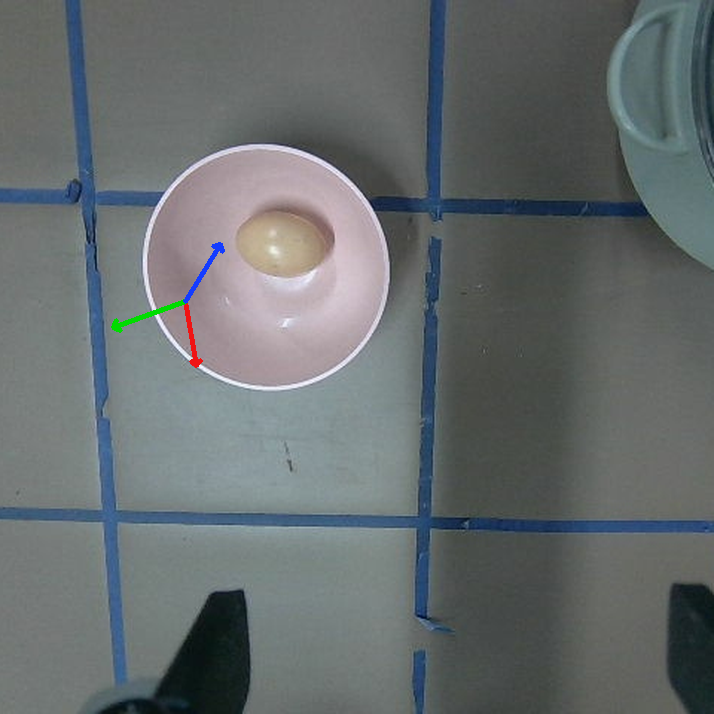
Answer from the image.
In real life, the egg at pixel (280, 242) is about 61 mm long.
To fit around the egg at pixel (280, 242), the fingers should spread 42 mm.
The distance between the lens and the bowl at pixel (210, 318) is 467 mm.
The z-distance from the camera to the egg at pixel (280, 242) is 448 mm.
